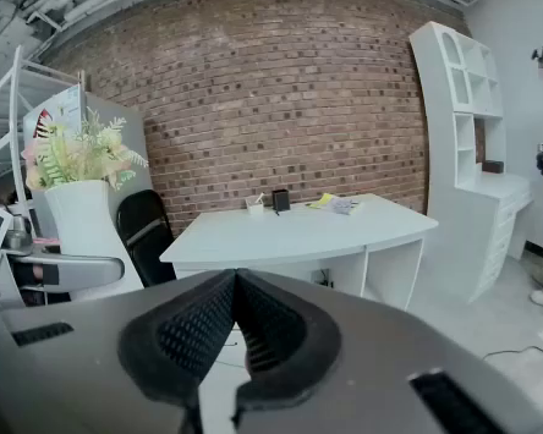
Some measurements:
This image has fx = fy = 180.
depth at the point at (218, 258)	698 mm.
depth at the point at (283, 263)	699 mm.
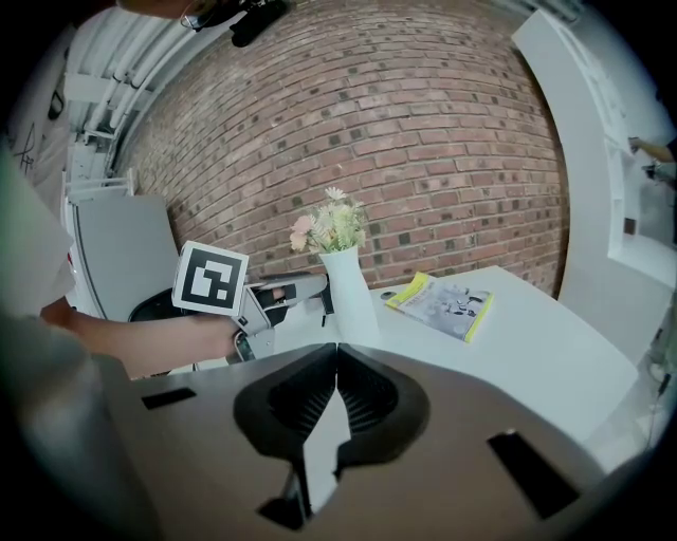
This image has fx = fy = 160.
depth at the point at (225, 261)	137 mm.
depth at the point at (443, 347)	281 mm.
